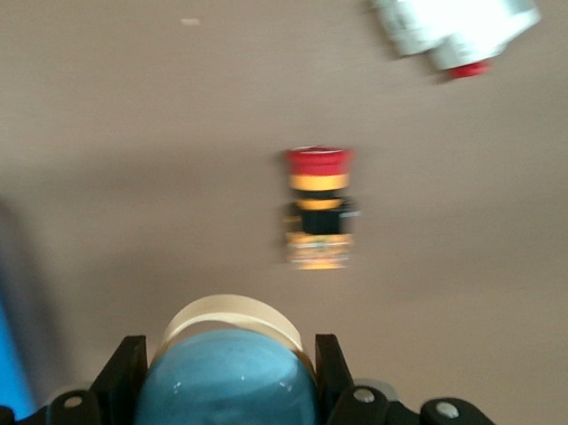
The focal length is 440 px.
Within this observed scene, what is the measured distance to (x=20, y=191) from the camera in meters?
0.284

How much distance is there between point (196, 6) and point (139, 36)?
1.64 inches

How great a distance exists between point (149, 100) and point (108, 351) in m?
0.185

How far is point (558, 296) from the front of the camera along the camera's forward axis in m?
0.335

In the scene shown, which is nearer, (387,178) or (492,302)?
(387,178)

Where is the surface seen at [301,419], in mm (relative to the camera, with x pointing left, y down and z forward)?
(-5, 56, 119)

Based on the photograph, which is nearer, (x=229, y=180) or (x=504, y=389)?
(x=229, y=180)

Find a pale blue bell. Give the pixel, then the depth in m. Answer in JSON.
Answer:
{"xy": [225, 394], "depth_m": 0.115}

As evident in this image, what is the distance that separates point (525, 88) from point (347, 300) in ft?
0.626

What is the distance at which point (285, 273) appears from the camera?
0.313m

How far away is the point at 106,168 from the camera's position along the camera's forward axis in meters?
0.286

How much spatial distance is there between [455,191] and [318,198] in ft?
0.346

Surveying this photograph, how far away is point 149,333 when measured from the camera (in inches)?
12.36

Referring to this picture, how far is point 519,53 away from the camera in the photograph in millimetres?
294

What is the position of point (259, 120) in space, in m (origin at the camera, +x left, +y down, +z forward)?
(0.017, -0.062, 0.288)

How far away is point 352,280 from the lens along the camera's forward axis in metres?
0.319

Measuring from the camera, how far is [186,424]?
0.372ft

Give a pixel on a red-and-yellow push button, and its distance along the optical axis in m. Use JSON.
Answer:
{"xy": [319, 210], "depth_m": 0.277}

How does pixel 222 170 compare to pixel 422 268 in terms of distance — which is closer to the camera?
pixel 222 170
